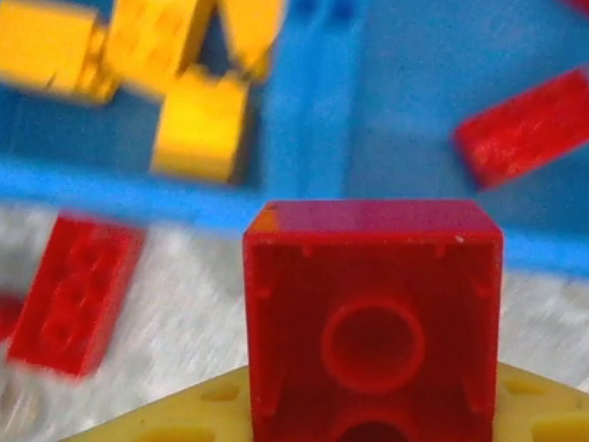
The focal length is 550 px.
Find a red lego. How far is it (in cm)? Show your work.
Location: (373, 295)
Edge pixels: (250, 361), (496, 361)
Span in pixels = 496 - 250 = 246 px
Real span ≈ 2.9 cm
Depth = focal length · real span / span in pixels = 550 · 2.9 / 246 = 6.5 cm
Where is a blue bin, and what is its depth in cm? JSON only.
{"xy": [401, 41], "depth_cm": 26.3}
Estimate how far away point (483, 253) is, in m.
0.062
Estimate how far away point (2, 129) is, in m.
0.236
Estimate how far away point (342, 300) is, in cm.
6.3
